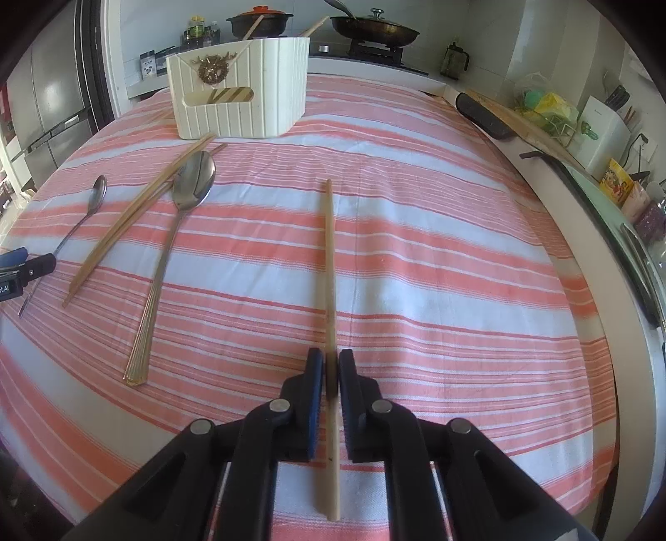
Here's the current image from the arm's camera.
Prompt: For this image, determine the depth of the surface at (212, 356). Answer in a sentence.
Response: Measured from the camera, the surface at (212, 356) is 121 mm away.

Prompt: the depth at the surface at (263, 215)? Answer in a sentence.
Response: Looking through the camera, the surface at (263, 215) is about 181 mm away.

Prompt: Of the surface at (211, 206) and the surface at (205, 300), which has the smaller depth? Answer in a sentence.
Response: Out of the surface at (211, 206) and the surface at (205, 300), closest to the camera is the surface at (205, 300).

Prompt: distance camera the surface at (360, 246)
Answer in a sentence.
Response: From the lens, the surface at (360, 246) is about 173 mm away.

